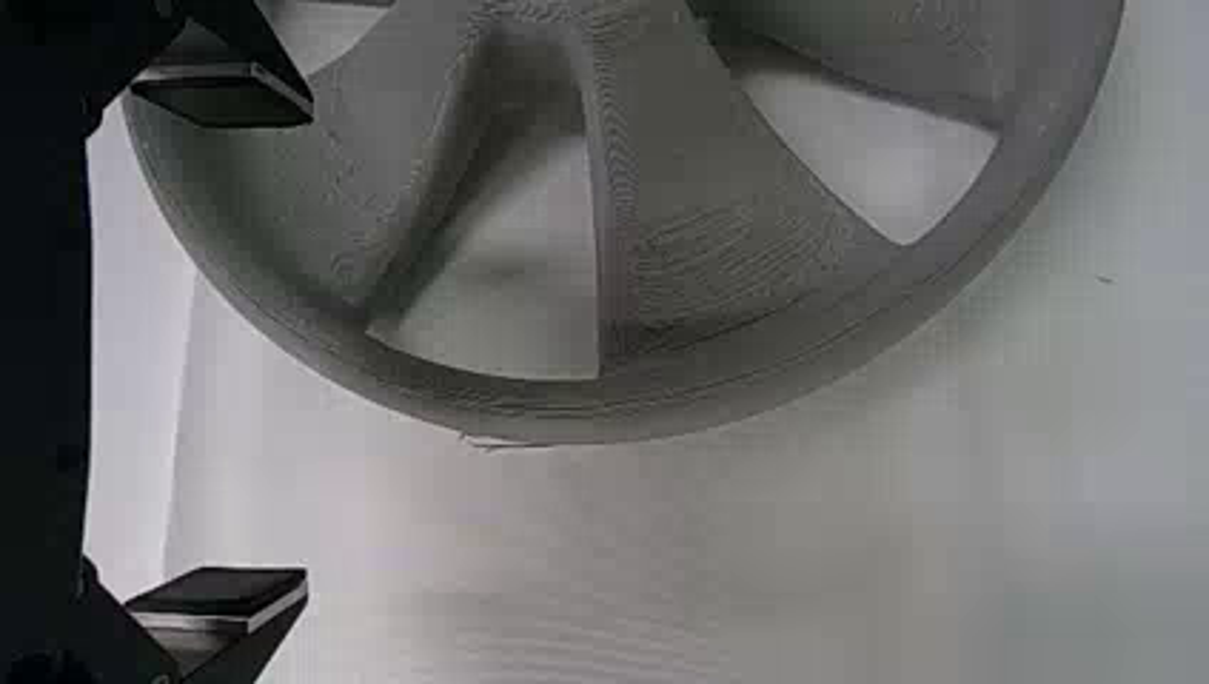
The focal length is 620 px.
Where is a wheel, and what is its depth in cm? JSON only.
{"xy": [757, 286], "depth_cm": 17.5}
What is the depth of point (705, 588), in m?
0.181
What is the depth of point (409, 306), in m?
0.207
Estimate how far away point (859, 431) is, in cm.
18.3
